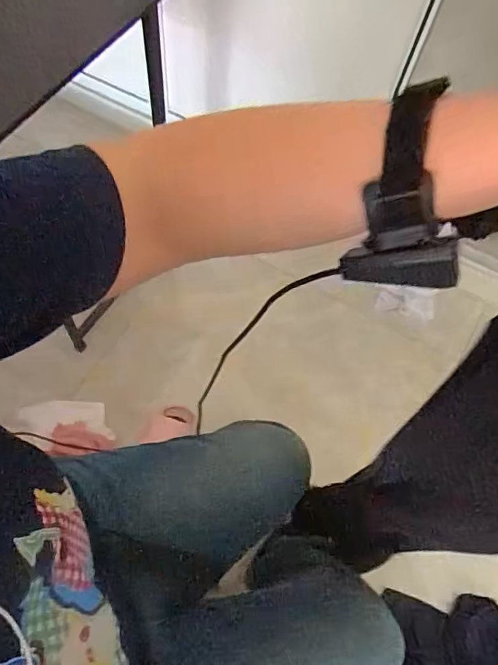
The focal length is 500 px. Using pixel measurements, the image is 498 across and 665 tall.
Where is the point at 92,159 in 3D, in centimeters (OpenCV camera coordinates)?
(-9.0, -9.9, 28.1)

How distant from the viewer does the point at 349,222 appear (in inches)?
12.48

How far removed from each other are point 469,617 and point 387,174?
110.8cm

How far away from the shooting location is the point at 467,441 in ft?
1.705

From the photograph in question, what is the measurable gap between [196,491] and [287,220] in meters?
0.444

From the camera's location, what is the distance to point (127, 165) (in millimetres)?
290

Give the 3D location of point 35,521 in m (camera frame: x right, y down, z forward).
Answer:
(-0.126, 0.111, 0.277)

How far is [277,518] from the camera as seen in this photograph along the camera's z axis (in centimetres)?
66.7

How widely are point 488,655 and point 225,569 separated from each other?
760mm

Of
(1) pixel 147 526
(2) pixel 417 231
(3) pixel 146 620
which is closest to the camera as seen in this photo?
(2) pixel 417 231

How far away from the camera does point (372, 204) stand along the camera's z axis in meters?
0.300

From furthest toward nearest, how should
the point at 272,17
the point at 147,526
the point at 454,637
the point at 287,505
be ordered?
the point at 272,17, the point at 454,637, the point at 287,505, the point at 147,526

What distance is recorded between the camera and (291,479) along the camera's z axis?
0.715 meters

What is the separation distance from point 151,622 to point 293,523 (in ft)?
0.759

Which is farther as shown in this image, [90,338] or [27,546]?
[90,338]

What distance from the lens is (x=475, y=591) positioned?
3.605 feet

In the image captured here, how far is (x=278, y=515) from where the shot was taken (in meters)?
0.669

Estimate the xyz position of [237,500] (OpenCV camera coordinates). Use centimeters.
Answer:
(-1.7, 22.7, 66.2)

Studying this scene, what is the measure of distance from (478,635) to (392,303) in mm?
775

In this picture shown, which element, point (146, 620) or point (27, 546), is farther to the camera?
point (146, 620)

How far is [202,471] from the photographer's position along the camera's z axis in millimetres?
672

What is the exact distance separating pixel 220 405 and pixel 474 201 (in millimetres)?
973

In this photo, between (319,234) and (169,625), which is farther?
(169,625)
